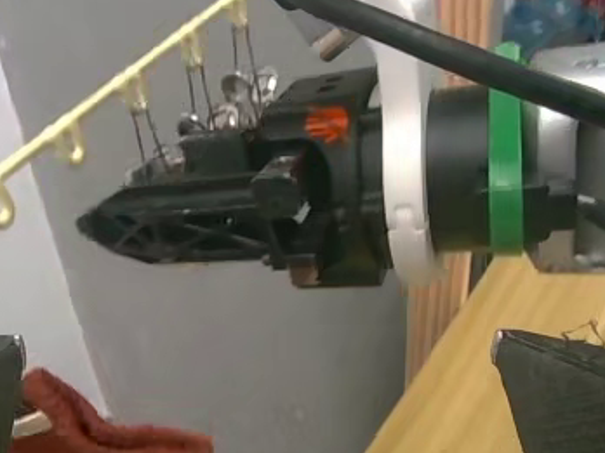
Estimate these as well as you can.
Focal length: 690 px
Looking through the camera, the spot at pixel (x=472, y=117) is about 191 mm away.
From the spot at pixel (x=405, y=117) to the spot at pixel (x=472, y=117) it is 17 mm.
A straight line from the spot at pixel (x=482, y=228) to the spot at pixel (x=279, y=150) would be 59 mm long.
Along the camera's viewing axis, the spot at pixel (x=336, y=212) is 195 mm out.
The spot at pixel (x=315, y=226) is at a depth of 194 mm.
